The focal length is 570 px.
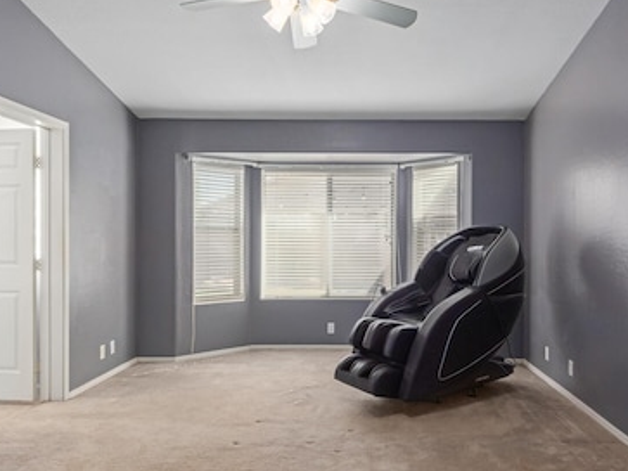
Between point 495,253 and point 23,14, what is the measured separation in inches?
147

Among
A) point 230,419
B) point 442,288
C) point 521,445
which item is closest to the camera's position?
point 521,445

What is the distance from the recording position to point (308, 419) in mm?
3938

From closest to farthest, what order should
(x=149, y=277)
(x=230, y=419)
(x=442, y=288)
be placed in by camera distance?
(x=230, y=419)
(x=442, y=288)
(x=149, y=277)

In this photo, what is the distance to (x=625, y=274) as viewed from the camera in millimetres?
3341

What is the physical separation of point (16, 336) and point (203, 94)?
8.41 ft

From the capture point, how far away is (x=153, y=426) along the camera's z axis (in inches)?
153

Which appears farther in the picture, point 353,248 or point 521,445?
point 353,248

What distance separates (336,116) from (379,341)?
2599 mm

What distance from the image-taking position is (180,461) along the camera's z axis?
3.26 m

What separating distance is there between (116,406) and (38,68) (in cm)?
251

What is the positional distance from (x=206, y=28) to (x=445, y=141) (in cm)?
266

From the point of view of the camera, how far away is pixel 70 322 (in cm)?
466

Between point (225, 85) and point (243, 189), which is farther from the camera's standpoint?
point (243, 189)

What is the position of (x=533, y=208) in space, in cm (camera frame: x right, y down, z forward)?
(212, -26, 533)

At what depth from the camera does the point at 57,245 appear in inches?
181

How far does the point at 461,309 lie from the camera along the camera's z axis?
13.4ft

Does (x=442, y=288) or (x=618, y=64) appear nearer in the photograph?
(x=618, y=64)

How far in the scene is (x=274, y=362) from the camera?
5751 millimetres

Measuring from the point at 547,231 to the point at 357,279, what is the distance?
7.36 feet

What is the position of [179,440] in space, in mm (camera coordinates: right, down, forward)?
(-820, 1264, 3610)

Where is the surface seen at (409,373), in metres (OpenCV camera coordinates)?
(0.67, 0.97, 3.97)

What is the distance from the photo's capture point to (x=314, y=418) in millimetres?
3972
